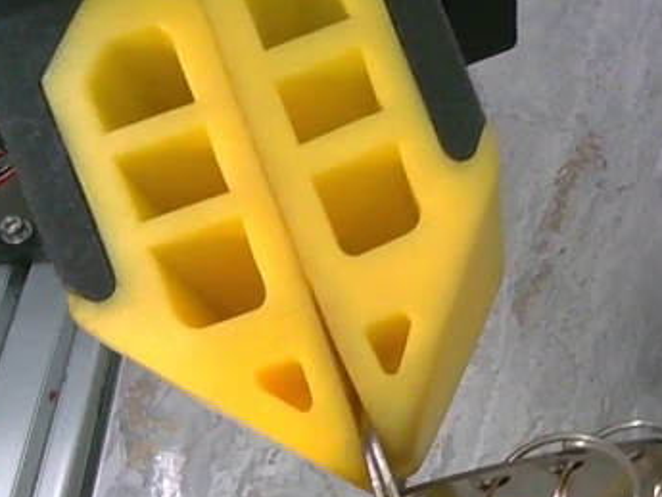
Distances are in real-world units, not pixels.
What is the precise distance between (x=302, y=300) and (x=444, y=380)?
1.9 cm

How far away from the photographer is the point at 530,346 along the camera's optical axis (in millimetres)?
303

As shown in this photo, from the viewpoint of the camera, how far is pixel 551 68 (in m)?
0.409

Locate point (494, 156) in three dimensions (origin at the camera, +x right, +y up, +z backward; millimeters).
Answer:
(18, 10, -82)

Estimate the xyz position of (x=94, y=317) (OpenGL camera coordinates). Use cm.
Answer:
(-2.5, -0.8, -8.6)

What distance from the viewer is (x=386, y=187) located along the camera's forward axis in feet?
0.287

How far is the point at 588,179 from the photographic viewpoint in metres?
0.356

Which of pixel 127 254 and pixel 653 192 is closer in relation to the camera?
pixel 127 254

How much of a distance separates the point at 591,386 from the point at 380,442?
0.757 feet

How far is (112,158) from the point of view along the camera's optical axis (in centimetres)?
8.7

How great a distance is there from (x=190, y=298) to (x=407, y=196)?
0.092ft

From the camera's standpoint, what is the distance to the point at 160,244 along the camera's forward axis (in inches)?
3.37

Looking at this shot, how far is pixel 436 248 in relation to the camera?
83 millimetres

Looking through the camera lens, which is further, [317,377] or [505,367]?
[505,367]

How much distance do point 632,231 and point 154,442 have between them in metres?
0.225

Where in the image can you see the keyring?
(639,459)

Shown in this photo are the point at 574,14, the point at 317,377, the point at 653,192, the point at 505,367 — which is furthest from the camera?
the point at 574,14

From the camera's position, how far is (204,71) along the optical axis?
88mm
